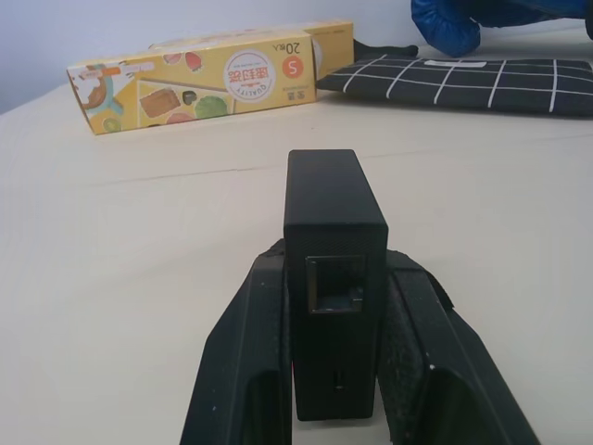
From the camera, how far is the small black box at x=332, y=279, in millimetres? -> roughly 72 mm
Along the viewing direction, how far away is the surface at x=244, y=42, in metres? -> roughly 0.308 m
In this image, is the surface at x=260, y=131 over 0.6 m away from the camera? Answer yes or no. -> no
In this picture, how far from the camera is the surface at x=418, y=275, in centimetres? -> roughly 7.5 cm
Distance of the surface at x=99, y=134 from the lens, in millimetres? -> roughly 329 mm
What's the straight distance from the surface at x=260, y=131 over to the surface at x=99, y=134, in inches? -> roughly 6.0 in
